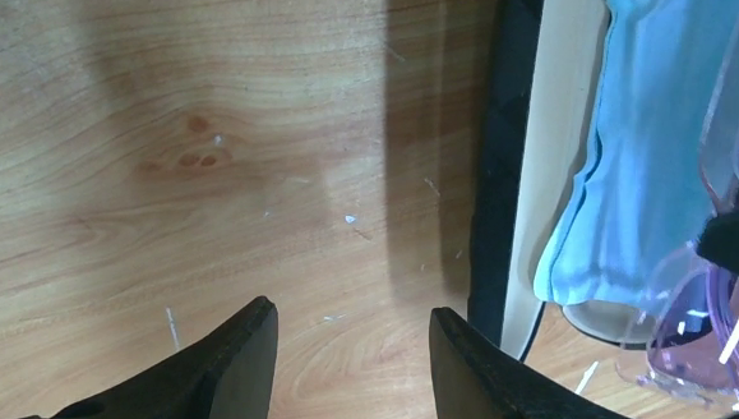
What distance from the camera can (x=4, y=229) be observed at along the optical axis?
151 millimetres

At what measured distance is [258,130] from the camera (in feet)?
0.54

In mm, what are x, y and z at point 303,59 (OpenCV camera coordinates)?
(-19, -43, 161)

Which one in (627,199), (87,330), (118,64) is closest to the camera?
(118,64)

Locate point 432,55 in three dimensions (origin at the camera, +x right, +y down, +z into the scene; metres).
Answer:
(0.019, -0.047, 0.173)

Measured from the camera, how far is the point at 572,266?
0.21 meters

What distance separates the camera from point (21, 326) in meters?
0.16

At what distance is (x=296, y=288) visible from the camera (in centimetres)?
19.1

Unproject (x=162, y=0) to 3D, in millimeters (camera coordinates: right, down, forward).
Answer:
(-53, -53, 142)

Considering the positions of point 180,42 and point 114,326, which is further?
point 114,326

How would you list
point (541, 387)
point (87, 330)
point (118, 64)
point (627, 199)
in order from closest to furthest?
point (541, 387)
point (118, 64)
point (87, 330)
point (627, 199)

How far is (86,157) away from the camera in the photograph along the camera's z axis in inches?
5.94

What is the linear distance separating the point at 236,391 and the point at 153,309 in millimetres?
91

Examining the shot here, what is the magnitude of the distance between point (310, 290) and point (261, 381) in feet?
0.23

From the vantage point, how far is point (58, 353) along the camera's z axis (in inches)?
6.71

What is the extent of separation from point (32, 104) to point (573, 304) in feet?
0.64

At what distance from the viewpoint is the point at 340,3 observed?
0.16 meters

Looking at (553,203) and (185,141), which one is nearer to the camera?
(185,141)

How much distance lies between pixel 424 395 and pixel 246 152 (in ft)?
0.44

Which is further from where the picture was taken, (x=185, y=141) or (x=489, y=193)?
(x=489, y=193)

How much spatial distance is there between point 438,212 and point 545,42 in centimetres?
6.5

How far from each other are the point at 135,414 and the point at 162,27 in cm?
10.8

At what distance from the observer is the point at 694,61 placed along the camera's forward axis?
174 mm
